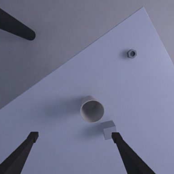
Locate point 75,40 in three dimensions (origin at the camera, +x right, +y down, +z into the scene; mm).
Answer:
(-104, -396, 1124)

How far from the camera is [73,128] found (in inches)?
23.19

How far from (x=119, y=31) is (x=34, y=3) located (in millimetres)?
880

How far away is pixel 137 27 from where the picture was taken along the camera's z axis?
1.714 ft

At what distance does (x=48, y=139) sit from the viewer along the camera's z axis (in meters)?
0.59

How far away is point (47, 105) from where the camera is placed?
555 millimetres

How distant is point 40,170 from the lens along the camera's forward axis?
2.032 ft

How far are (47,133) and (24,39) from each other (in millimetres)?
862

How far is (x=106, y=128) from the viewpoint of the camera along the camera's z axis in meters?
0.54

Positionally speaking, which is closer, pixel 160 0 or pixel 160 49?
pixel 160 49

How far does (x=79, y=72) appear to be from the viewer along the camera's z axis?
538mm

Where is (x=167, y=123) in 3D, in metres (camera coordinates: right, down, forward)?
(0.371, 0.170, 0.627)

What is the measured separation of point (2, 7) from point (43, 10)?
322 millimetres

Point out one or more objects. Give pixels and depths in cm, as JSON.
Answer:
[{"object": "cup", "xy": [91, 109], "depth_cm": 56.2}, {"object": "nut", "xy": [134, 53], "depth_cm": 53.3}, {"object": "cube", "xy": [108, 129], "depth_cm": 54.5}]

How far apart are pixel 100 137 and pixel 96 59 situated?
1.173 ft

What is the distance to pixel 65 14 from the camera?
1.07m
